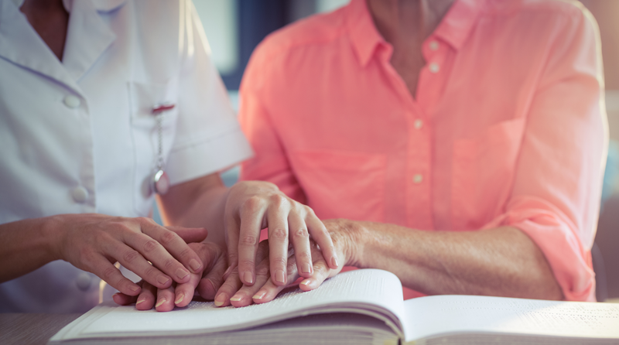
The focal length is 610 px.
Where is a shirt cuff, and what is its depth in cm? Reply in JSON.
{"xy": [554, 245], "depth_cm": 64.0}
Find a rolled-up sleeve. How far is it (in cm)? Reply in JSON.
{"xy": [563, 157], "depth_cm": 70.9}
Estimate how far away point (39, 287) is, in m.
0.662
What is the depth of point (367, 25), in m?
0.843
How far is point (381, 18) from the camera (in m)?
0.856
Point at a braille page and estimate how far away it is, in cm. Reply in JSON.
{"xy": [228, 319], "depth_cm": 45.8}
